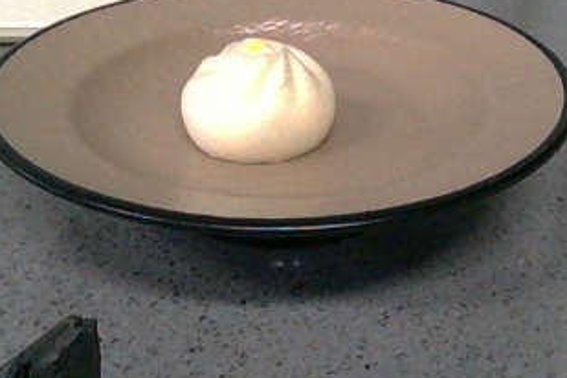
Input: Determine whether the white bun seen at <259, 101> is wider than 100 millimetres. (Y/N)
Output: N.
Input: Who's closer to the camera, the white bun seen at <259, 101> or the brown plate seen at <430, 94>?
Output: white bun
Input: What's the 3D distance the white bun seen at <259, 101> to the brown plate seen at <430, 94>, in millimeters?
Output: 92
